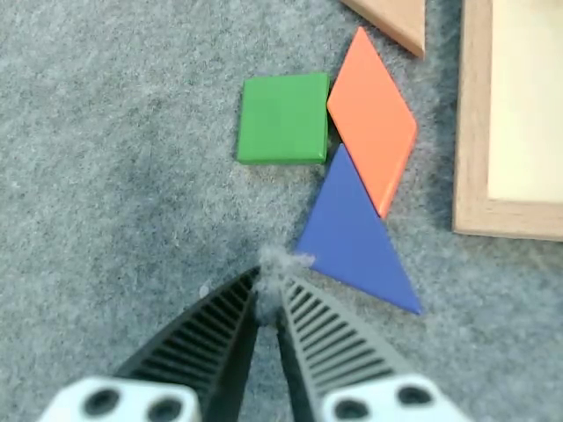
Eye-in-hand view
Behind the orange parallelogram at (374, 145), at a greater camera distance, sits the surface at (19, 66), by 92 mm.
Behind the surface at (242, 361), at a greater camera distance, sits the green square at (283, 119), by 52 mm.
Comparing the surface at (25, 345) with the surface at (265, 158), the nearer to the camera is the surface at (265, 158).
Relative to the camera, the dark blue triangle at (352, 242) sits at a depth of 138 mm.
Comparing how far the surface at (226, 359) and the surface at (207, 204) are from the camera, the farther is the surface at (207, 204).
